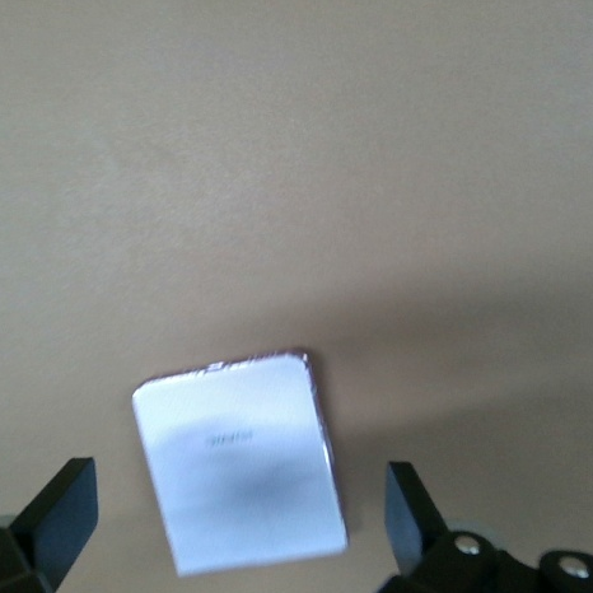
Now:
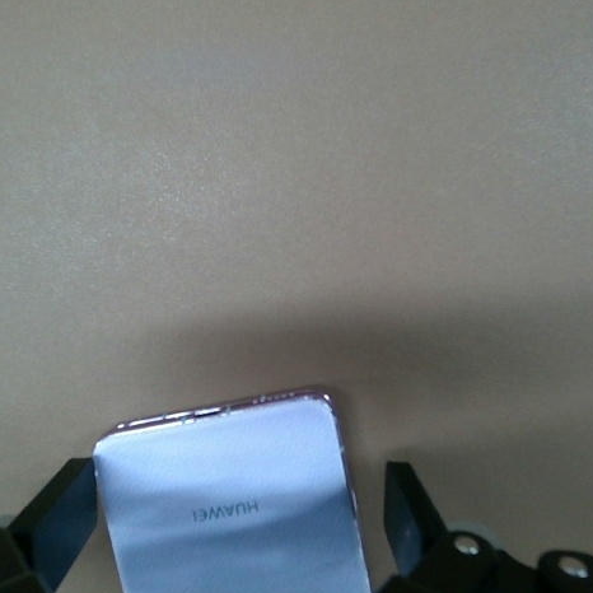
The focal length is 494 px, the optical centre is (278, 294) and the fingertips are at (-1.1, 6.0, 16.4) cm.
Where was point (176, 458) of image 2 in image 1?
[192, 401]
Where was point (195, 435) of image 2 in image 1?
[204, 384]
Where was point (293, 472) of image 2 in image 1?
[276, 411]
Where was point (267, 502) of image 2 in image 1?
[259, 432]
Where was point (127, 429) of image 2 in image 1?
[156, 381]
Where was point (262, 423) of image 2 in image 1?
[254, 374]
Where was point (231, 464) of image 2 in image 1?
[231, 404]
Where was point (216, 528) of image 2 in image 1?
[225, 453]
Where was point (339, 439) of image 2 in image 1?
[311, 386]
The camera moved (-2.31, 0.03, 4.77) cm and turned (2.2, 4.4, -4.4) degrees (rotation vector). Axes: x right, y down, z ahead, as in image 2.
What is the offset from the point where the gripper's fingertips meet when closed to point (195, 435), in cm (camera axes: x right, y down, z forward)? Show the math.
Same point in image 1: (204, 384)
Lens distortion: small
With the camera's turn undone = (204, 384) rotated by (-2.2, -4.4, 4.4) degrees = (156, 398)
Disparity in x = 156 - 195 = -39 px
Pixels from centre = 156 - 278 = -122 px
Depth = (focal length * move right - pixels from centre * move ahead) / disparity = (494 * (-2.31) - (-122) * 4.77) / (-39) = (-1141.14 - (-581.94)) / (-39) = -559.2 / (-39) = 14.3 cm
Right of the camera = (x - centre x) * depth / focal length = (195 - 278) * 14.3 / 494 = -2.4 cm
Down from the camera = (y - centre y) * depth / focal length = (435 - 294) * 14.3 / 494 = 4.1 cm
Offset = (right, down, depth) - fingertips = (-2.4, 4.1, 14.3) - (-1.1, 6.0, 16.4) = (-1.3, -1.9, -2.1) cm
Between the fingers? no
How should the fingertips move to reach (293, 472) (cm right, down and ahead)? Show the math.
Same point in image 1: (276, 411)
Lens distortion: small
With the camera's turn undone = (276, 411) rotated by (-2.2, -4.4, 4.4) degrees = (228, 430)
Disparity in x = 228 - 293 = -65 px
Pixels from centre = 228 - 278 = -50 px
Depth = (focal length * move right - pixels from centre * move ahead) / disparity = (494 * (-2.31) - (-50) * 4.77) / (-65) = (-1141.14 - (-238.5)) / (-65) = -902.64 / (-65) = 13.9 cm
Right of the camera = (x - centre x) * depth / focal length = (293 - 278) * 13.9 / 494 = 0.4 cm
Down from the camera = (y - centre y) * depth / focal length = (472 - 294) * 13.9 / 494 = 5.0 cm
Offset = (right, down, depth) - fingertips = (0.4, 5.0, 13.9) - (-1.1, 6.0, 16.4) = (1.5, -1.0, -2.5) cm
Between the fingers? maybe
